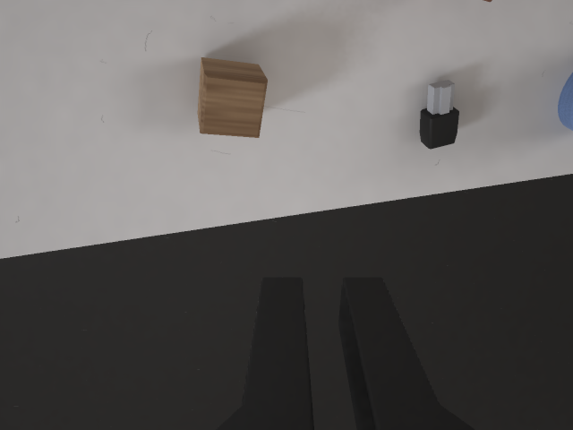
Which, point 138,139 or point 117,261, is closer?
point 138,139

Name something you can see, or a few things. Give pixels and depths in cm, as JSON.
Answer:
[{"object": "plug", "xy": [439, 116], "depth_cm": 22.6}, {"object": "block", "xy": [231, 98], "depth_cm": 18.2}]

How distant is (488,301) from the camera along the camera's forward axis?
1.833 m

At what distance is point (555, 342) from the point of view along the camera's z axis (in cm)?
216.6

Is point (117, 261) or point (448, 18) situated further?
point (117, 261)

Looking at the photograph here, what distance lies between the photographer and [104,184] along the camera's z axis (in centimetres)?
22.1

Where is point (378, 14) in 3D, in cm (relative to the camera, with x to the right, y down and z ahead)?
(4.4, -9.6, 20.2)

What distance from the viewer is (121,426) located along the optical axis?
5.815 ft

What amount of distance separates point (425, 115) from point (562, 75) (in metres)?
0.089

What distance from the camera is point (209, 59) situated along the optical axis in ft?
0.634

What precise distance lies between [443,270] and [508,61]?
60.40 inches

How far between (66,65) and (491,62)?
0.213m

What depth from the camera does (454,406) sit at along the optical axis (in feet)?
7.625

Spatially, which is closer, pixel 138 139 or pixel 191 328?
pixel 138 139

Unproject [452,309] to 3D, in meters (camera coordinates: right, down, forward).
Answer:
(0.713, 0.405, 1.809)

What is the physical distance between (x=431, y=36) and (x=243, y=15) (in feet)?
0.314

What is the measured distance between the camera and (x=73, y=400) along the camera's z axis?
5.294 ft

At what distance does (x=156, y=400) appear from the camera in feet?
5.655
